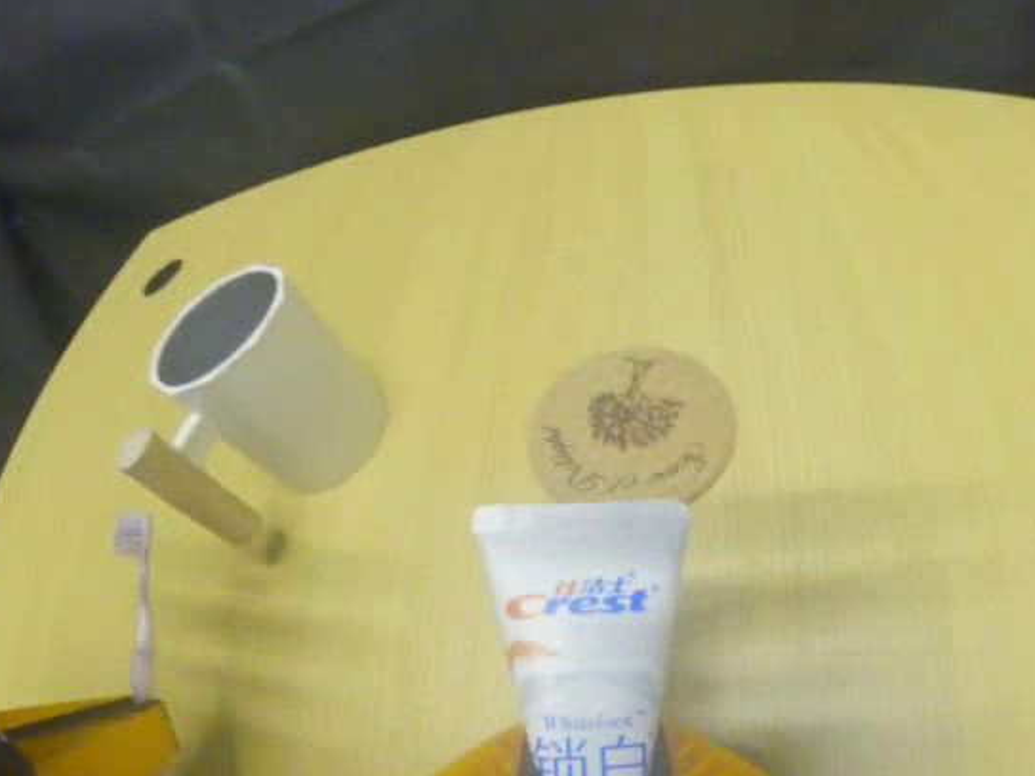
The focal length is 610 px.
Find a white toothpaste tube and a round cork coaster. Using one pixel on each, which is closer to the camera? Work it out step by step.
White toothpaste tube: at (582, 559), depth ≈ 11.9 cm
Round cork coaster: at (633, 422), depth ≈ 27.1 cm
Compare the depths: 11.9 < 27.1
Answer: white toothpaste tube
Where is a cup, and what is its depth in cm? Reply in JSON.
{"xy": [252, 365], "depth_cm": 21.3}
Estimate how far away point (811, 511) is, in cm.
23.2
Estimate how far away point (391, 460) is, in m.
0.287
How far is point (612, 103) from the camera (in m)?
0.458
